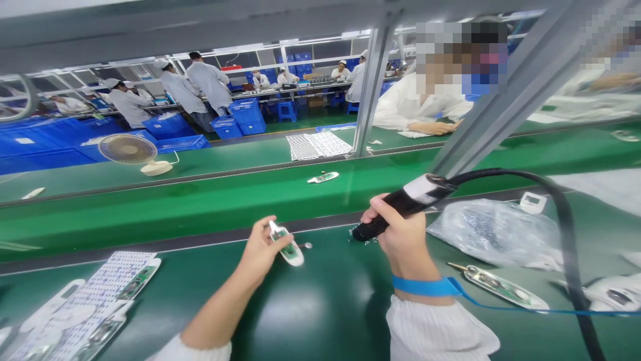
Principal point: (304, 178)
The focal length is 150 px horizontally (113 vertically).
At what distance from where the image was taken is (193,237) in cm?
39.0

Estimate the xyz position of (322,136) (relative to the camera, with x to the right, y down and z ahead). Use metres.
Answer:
(0.098, -0.308, 0.858)

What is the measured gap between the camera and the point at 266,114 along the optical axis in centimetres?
404.0

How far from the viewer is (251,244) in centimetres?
27.5

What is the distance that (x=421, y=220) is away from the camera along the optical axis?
8.63 inches

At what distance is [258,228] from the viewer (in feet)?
1.026

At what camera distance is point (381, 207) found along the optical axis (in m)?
0.212

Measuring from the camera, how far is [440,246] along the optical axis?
0.330m

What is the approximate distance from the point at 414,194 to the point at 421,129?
0.849 metres

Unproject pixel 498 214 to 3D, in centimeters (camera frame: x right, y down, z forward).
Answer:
(41.4, 10.1, 32.9)

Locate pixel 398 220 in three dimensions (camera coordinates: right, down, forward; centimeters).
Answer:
(12.3, 7.1, 20.2)

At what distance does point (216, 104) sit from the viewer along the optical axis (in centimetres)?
312.3

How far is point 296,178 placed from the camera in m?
0.563
